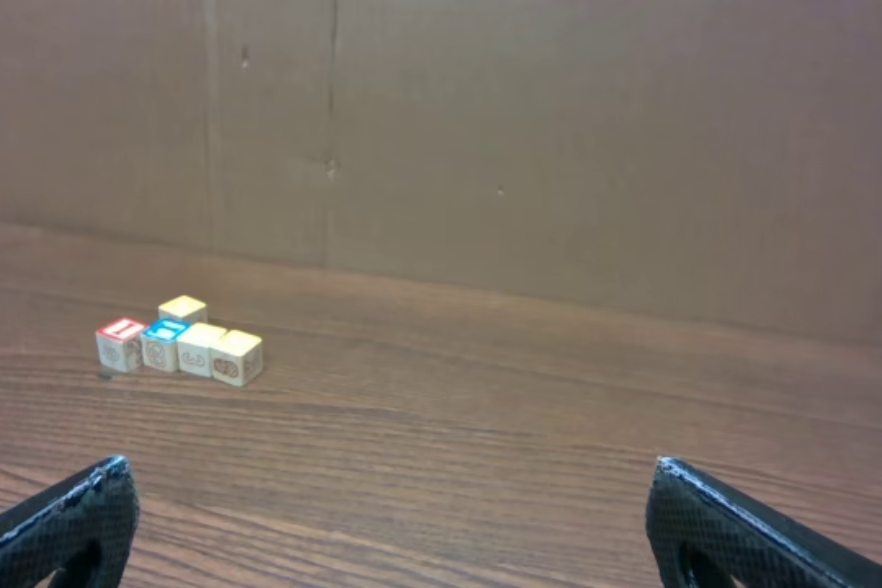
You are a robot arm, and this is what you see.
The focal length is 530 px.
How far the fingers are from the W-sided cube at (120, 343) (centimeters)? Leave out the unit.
38.4

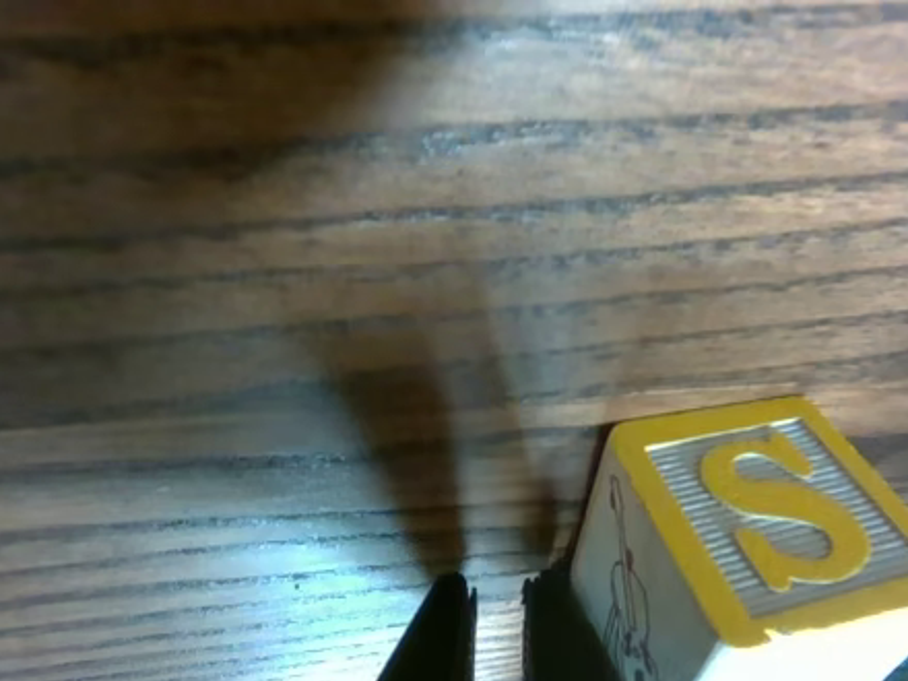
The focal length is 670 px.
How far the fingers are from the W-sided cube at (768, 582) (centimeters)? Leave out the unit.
4.3

